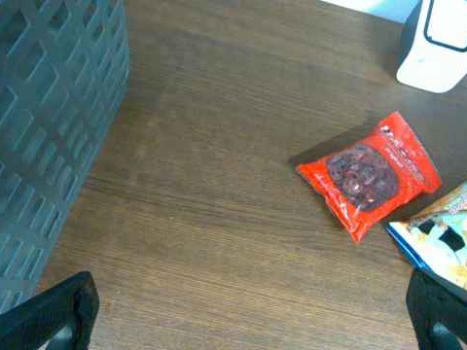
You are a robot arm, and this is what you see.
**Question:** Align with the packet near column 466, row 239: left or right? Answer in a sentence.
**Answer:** For the packet near column 466, row 239, it's right.

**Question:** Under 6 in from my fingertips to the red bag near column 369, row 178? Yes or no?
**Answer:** No

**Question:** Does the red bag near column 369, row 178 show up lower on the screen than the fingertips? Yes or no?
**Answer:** No.

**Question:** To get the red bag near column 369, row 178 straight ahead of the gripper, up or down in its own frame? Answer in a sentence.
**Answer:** Shift down.

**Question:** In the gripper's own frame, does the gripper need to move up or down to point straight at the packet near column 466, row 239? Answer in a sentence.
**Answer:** Go down.

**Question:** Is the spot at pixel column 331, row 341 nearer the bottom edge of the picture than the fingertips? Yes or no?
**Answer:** Yes.

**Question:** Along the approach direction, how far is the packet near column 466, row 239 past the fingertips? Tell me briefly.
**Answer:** 8.9 in in the pointing direction.

